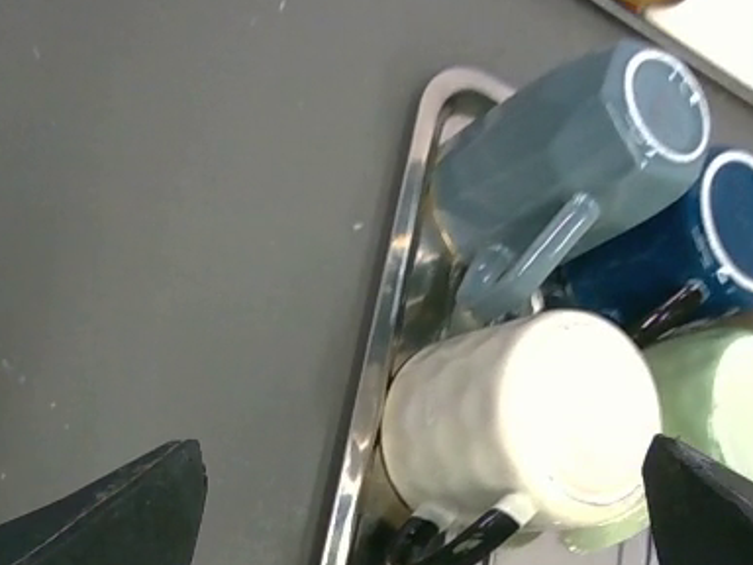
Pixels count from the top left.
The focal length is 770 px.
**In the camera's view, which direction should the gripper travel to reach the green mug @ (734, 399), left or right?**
right

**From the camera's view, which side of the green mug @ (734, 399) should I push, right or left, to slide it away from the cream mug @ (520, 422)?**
left

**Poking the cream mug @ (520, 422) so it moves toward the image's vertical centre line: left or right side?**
right

